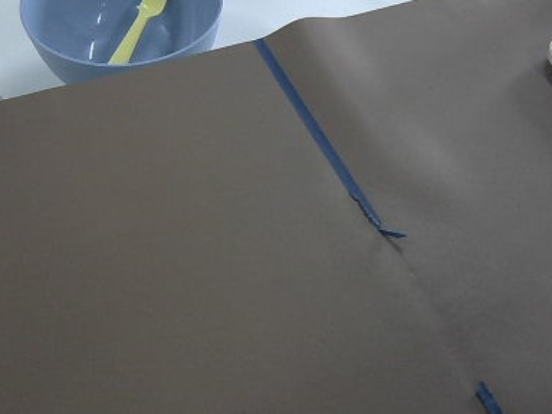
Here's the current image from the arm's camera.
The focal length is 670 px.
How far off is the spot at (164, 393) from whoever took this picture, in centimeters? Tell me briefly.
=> Around 41.4 centimeters.
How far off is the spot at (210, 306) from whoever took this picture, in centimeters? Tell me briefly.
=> Around 45.0 centimeters.
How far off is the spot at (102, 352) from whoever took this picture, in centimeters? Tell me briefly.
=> Around 42.6 centimeters.
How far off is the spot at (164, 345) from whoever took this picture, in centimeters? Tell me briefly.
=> Around 43.2 centimeters.
